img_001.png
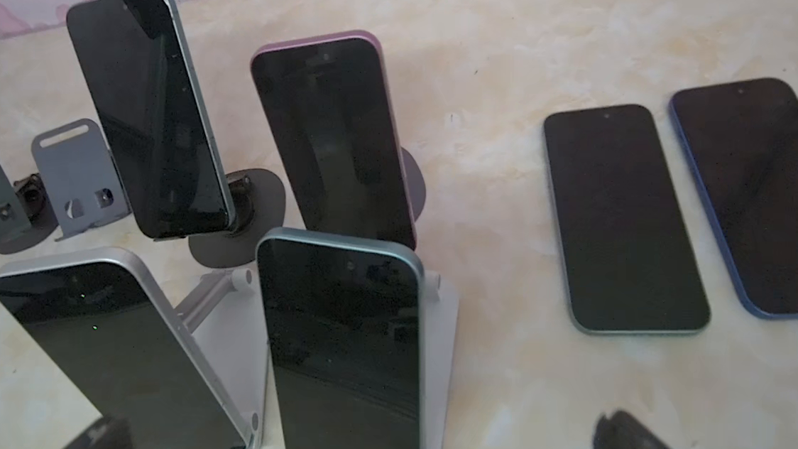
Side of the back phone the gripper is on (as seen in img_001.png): left
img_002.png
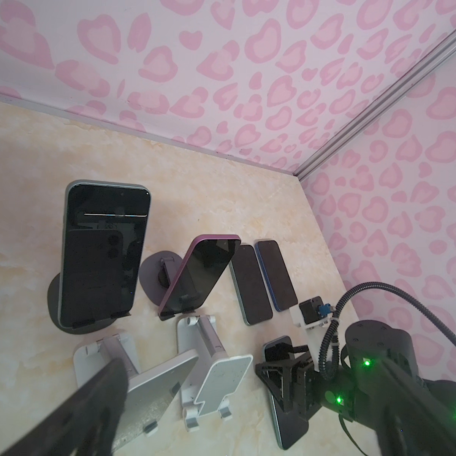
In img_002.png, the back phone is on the left.
